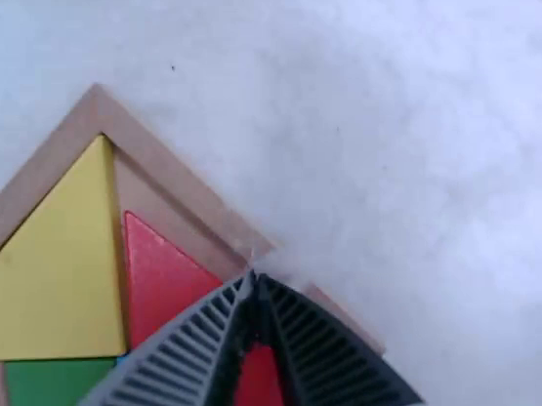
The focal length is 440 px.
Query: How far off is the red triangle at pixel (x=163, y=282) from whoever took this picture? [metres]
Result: about 0.138 m
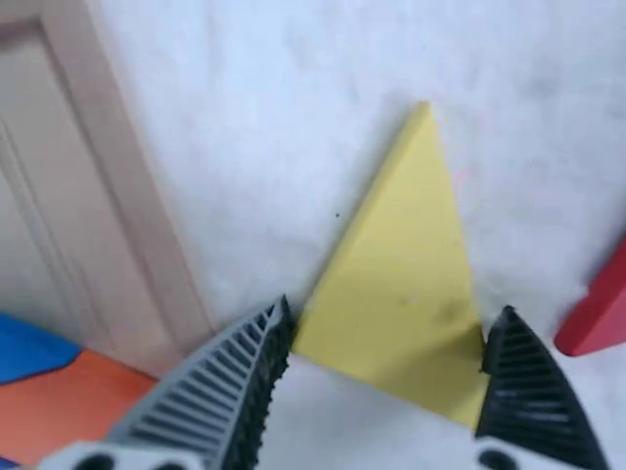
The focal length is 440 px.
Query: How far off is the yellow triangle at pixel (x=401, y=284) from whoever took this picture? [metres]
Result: about 0.110 m
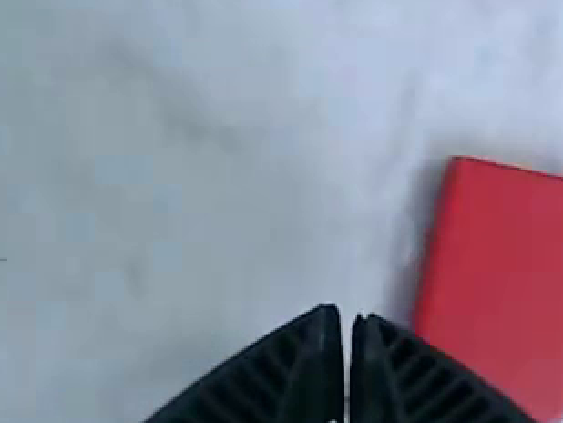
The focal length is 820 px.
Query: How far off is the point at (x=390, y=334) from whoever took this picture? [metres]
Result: about 0.120 m
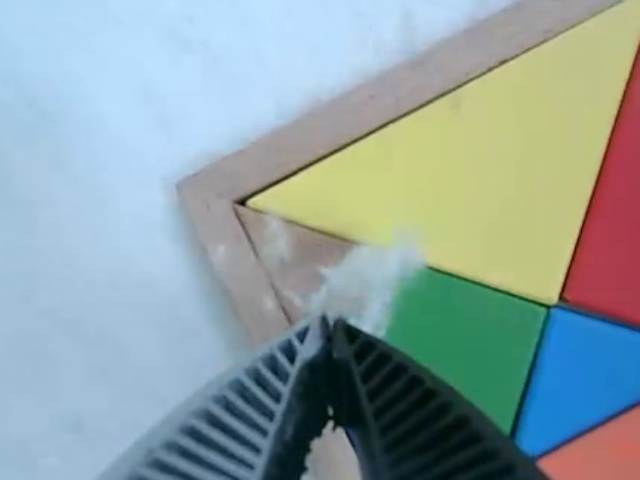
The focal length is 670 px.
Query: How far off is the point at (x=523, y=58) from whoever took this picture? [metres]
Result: about 0.137 m
